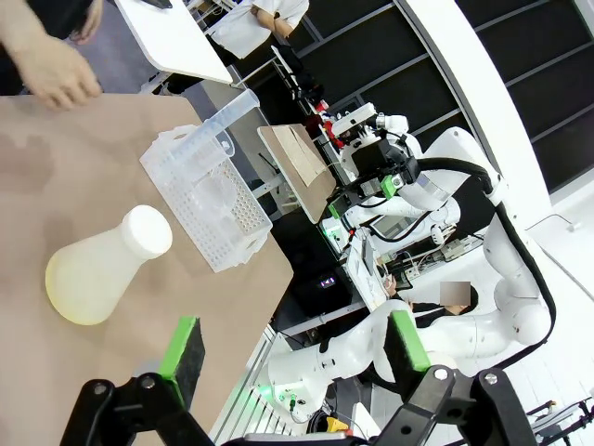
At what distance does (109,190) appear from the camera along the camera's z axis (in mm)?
481

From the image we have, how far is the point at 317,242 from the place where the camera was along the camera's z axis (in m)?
1.967

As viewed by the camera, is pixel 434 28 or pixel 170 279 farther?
pixel 434 28

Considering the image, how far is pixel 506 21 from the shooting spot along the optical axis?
3.178 meters

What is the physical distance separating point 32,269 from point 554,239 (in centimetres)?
464.0

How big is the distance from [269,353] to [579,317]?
3014mm

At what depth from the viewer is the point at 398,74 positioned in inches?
161.49

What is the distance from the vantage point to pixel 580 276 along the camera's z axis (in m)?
2.543

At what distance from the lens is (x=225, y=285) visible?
0.646 meters

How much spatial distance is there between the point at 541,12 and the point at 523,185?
2.531m

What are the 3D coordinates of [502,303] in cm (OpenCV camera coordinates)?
(49.4, 17.9, 68.5)

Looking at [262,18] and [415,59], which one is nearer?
[262,18]

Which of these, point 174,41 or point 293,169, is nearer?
point 174,41

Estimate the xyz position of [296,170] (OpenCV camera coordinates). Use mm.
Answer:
(2, -324, 1861)

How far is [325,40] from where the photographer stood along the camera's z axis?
4.147 metres

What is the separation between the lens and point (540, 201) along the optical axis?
3919 mm

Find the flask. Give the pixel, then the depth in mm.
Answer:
[97, 280], 305 mm

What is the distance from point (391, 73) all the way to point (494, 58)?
4.773 ft
